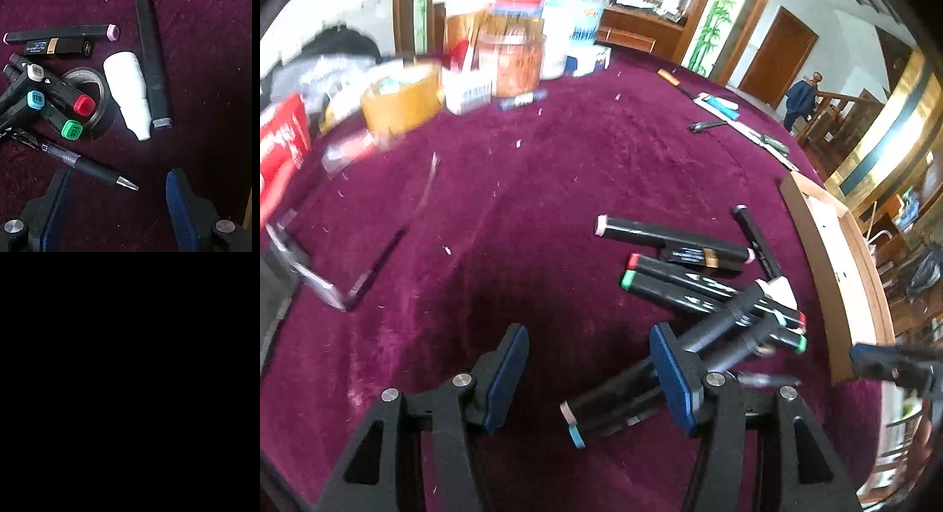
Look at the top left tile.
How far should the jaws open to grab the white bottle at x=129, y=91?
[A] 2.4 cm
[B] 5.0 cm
A
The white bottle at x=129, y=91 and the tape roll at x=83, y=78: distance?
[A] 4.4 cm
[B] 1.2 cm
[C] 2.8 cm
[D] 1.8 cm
A
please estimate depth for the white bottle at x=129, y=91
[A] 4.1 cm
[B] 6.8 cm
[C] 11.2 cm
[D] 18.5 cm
D
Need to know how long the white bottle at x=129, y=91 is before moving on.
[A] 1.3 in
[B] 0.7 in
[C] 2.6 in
C
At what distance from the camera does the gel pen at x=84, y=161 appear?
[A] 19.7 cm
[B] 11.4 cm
A
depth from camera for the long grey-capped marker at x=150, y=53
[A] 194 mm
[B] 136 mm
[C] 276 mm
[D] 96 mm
A
